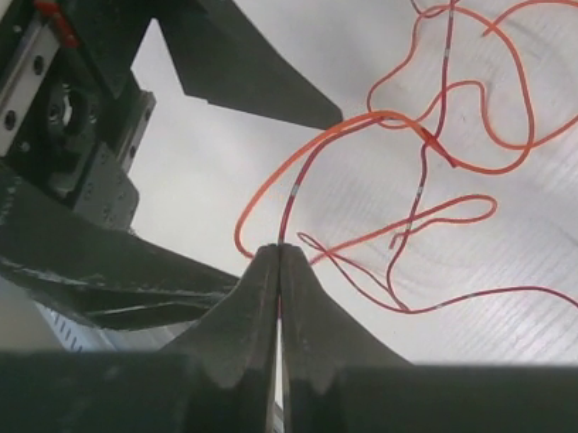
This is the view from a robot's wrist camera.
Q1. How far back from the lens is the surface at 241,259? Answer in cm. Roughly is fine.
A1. About 39 cm.

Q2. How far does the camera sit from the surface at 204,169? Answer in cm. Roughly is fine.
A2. About 40 cm.

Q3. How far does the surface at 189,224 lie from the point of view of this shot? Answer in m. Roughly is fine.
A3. About 0.41 m.

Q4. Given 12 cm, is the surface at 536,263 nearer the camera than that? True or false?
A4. False.

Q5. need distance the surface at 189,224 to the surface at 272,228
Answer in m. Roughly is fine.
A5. About 0.08 m.

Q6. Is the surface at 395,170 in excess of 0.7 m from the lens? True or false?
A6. False.

